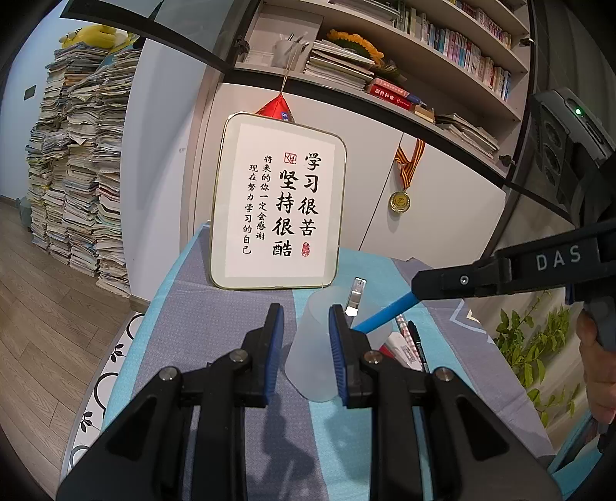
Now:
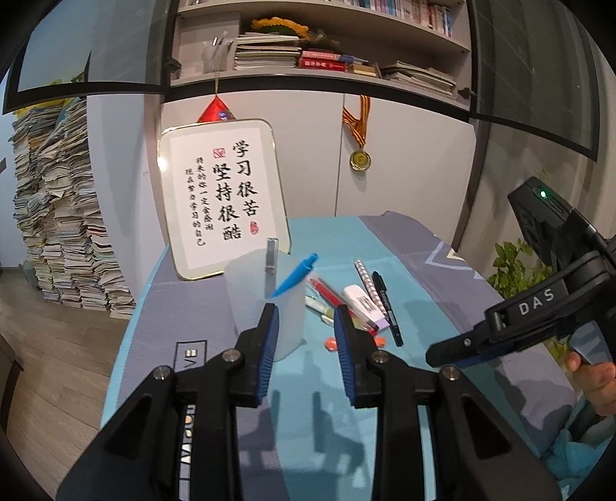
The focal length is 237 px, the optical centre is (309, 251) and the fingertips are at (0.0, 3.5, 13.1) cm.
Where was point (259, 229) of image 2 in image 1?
[310, 252]
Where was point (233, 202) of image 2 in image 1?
[292, 216]
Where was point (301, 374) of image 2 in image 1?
[331, 416]
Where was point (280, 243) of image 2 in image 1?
[326, 272]
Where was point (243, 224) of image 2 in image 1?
[296, 243]
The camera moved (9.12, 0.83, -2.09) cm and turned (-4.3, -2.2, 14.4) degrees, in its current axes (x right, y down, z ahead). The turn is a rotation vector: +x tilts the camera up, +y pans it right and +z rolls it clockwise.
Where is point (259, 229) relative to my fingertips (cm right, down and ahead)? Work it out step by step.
Match in image 1: (310, 252)
Lens distortion: small
Without the rotation = (310, 252) rotated by (4.3, 2.2, -14.4) degrees = (317, 233)
Parallax in x = 317 - 259 = 58 px
Pixels from centre = 317 - 309 = 8 px
Depth = (focal length * move right - pixels from centre * move ahead) / parallax = (237 * 9.12 - 8 * (-2.09)) / 58 = (2161.44 - (-16.72)) / 58 = 2178.16 / 58 = 37.6 cm
Right of the camera: about -8.1 cm
Down from the camera: about -3.6 cm
Offset = (right, down, depth) - fingertips = (-8.1, -3.6, 37.6) - (0.0, 3.5, 13.1) = (-8.1, -7.1, 24.5) cm
Between the fingers? no
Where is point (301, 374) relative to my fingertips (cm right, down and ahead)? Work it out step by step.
Match in image 1: (331, 416)
Lens distortion: too large to triangulate
Depth: about 21.7 cm
Right of the camera: about -0.8 cm
Down from the camera: about 12.4 cm
Offset = (right, down, depth) - fingertips = (-0.8, 12.4, 21.7) - (0.0, 3.5, 13.1) = (-0.8, 8.9, 8.6) cm
Between the fingers? no
